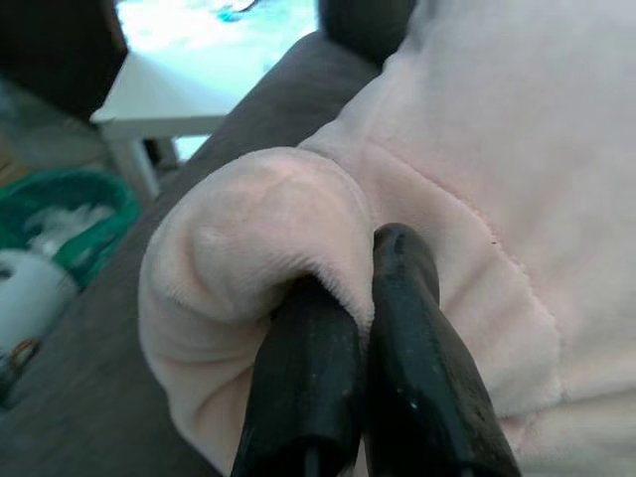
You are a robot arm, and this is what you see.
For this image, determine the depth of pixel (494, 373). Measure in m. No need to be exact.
0.08 metres
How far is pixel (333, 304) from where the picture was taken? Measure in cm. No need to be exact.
6 centimetres
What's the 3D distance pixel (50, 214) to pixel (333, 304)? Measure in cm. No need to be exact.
97 centimetres
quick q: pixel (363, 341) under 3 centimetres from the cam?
no
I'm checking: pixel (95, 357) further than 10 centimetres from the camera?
yes
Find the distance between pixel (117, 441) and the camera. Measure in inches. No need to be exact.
8 inches
